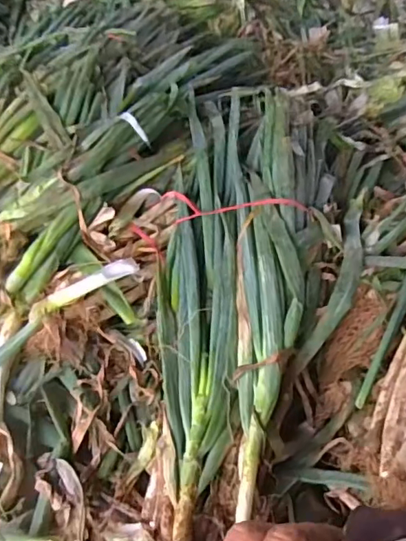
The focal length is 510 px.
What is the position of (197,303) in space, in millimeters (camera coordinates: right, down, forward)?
(-10, 62, 939)

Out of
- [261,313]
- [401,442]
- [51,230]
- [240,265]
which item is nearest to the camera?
[401,442]

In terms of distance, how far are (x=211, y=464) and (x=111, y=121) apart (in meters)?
0.776

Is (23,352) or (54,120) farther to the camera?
(54,120)

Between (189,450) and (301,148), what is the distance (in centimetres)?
68.7

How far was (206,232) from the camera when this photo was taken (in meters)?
1.051

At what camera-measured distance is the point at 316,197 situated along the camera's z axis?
3.492 ft

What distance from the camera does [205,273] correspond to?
1.013 metres

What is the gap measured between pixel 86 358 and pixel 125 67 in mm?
738

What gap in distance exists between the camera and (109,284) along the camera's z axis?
3.344 feet

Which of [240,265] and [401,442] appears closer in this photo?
[401,442]

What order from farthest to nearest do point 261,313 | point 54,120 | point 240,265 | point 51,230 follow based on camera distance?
1. point 54,120
2. point 51,230
3. point 240,265
4. point 261,313

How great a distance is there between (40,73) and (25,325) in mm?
732

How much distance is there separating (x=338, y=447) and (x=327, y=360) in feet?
0.517

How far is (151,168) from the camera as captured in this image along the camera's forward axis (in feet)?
3.925

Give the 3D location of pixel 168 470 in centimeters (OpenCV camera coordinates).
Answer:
(-5.5, 31.6, 77.8)

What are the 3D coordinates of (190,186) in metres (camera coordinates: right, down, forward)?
(-0.025, -0.184, 1.161)

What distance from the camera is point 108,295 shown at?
999 millimetres

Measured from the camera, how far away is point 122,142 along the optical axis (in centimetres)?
115.2

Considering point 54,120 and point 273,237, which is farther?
point 54,120

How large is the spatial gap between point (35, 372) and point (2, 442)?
14.5 centimetres

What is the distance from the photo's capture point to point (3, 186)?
3.949ft

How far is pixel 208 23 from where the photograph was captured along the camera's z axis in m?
1.910
